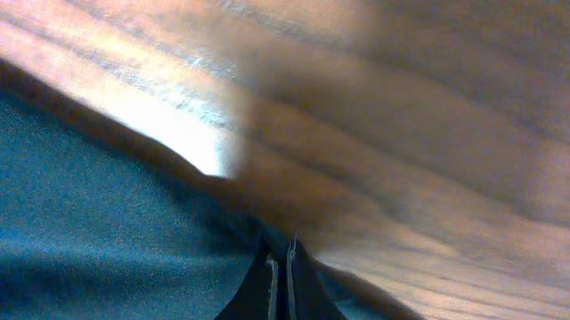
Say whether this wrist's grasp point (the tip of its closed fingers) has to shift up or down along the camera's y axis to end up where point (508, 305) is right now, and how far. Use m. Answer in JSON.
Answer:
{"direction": "down", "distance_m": 0.019}

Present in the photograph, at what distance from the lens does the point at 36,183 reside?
0.306 ft

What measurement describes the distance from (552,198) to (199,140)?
11.8cm

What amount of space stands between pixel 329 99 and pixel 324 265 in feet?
0.187

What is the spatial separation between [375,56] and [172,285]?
0.343 ft

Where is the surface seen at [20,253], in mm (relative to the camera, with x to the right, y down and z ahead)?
(-92, 33, 100)

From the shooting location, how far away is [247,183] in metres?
0.094

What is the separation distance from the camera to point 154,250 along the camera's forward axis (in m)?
0.100

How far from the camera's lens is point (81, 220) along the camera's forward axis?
0.097m

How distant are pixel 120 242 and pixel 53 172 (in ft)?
0.102

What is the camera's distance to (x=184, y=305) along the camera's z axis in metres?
0.108

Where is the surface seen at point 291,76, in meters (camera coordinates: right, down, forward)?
(0.003, -0.024, 0.086)

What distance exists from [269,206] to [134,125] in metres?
0.049

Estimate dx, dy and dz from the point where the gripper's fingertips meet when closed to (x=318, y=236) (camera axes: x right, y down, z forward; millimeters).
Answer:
(12, -8, 3)

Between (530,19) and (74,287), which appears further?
(74,287)

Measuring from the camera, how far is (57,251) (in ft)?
0.329

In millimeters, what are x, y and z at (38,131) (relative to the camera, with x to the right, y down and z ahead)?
(-76, -9, 89)

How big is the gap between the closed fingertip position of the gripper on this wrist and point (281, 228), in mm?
11

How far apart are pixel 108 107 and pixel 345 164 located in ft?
0.247

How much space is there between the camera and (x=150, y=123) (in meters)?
0.089

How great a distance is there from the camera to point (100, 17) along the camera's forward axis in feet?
0.268

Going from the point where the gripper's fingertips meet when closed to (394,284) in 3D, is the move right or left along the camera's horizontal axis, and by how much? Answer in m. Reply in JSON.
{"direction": "right", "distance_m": 0.040}

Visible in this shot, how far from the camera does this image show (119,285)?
0.105m
